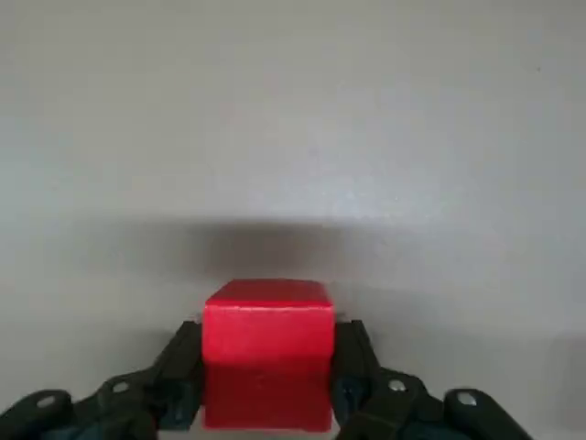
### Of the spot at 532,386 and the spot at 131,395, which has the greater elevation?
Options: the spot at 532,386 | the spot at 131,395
the spot at 131,395

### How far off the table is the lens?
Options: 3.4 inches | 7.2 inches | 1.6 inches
7.2 inches

